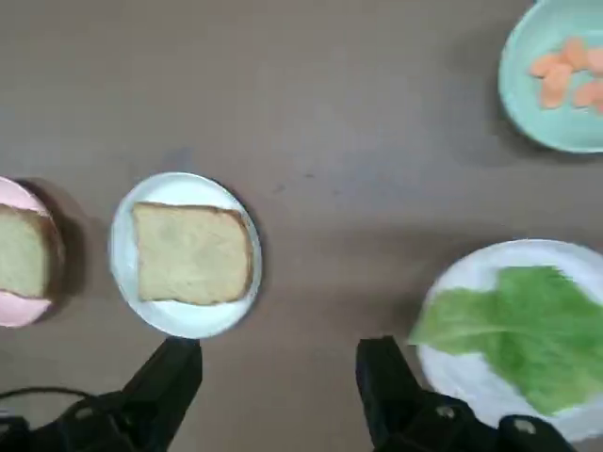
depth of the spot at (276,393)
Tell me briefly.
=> I'd say 41 cm.
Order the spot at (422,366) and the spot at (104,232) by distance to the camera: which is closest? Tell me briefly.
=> That's the spot at (422,366).
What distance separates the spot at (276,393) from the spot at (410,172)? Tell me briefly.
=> 28 cm or so.
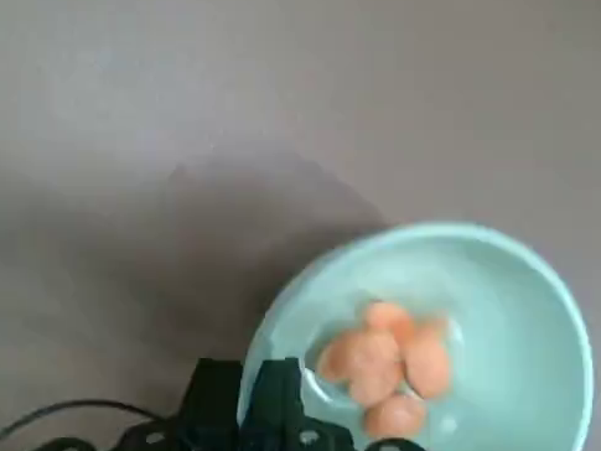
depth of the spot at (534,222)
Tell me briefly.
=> I'd say 22 cm.
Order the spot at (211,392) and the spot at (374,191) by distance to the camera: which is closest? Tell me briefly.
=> That's the spot at (211,392).
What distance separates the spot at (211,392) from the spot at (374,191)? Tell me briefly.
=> 11 cm or so.
